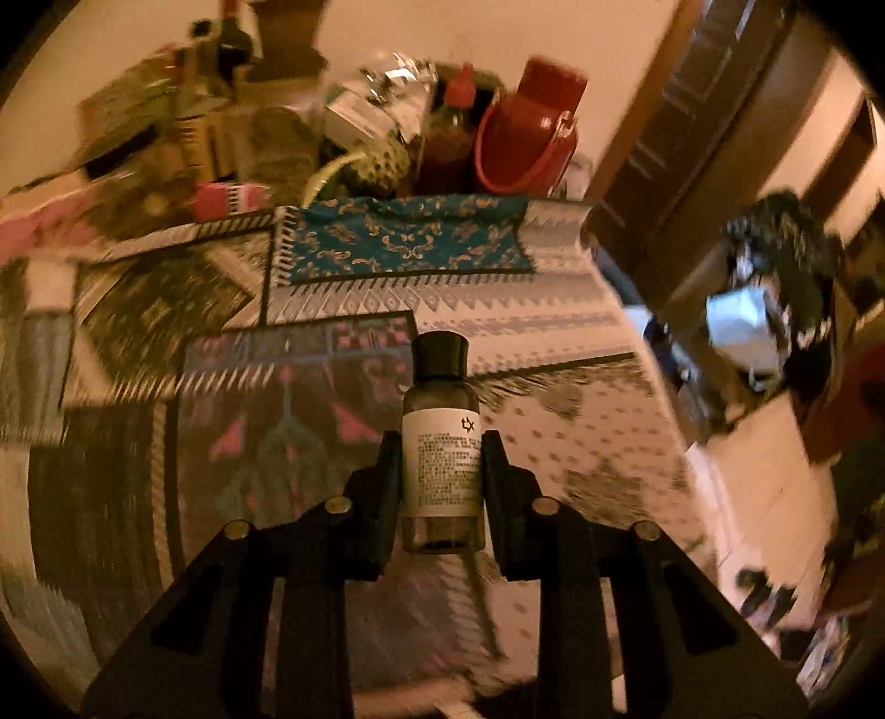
- Suppose you tipped the photo onto its side so its top edge faced right. Which of the little bottle at [443, 520] or the red cap at [459, 90] would sit nearer the left edge?
= the little bottle
- Scanning the photo from top to bottom, which of the red cap at [459, 90] or the little bottle at [443, 520] would you reach first?
= the red cap
